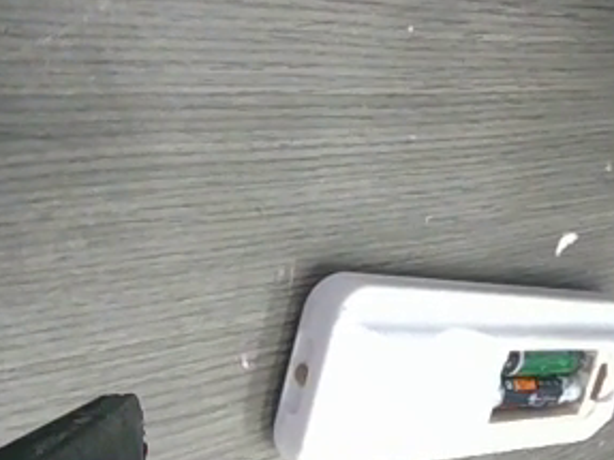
i need the depth for point 277,341
[A] 21.9 cm [B] 40.6 cm
[A] 21.9 cm
How far away from the viewer does point 501,443 sit?
[A] 39.0 cm [B] 59.4 cm [C] 25.7 cm [D] 90.4 cm
[C] 25.7 cm
In terms of depth, which comes first from the camera: point 612,309 or point 311,20?
[A] point 612,309 [B] point 311,20
[B] point 311,20
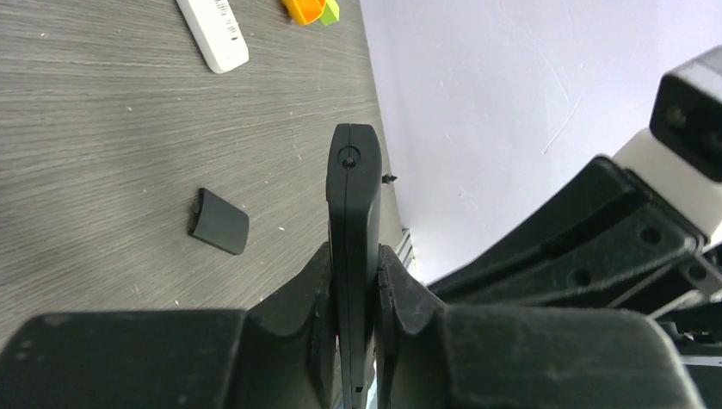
i need the depth for point 404,312
[A] 7.9 cm [B] 25.2 cm [C] 17.1 cm [D] 11.6 cm
[A] 7.9 cm
How far away from the viewer does point 460,37 sit?
[A] 129.9 cm [B] 71.4 cm [C] 39.3 cm
[B] 71.4 cm
In terms of depth, which comes first from the camera: point 58,22 or point 127,64?
[A] point 127,64 [B] point 58,22
[B] point 58,22
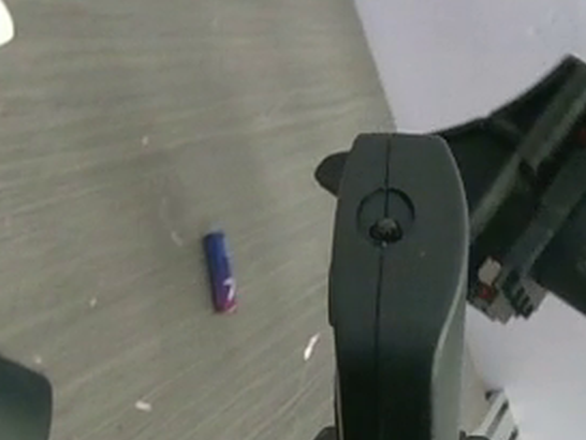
i need the depth for point 359,312
[A] 8.7 cm [B] 14.3 cm
[A] 8.7 cm
How far away from the viewer does point 481,1 sit?
[A] 79.5 cm [B] 39.2 cm
[A] 79.5 cm
In terms of depth, which comes first from the camera: point 582,52 or point 26,168?
[A] point 26,168 [B] point 582,52
[A] point 26,168
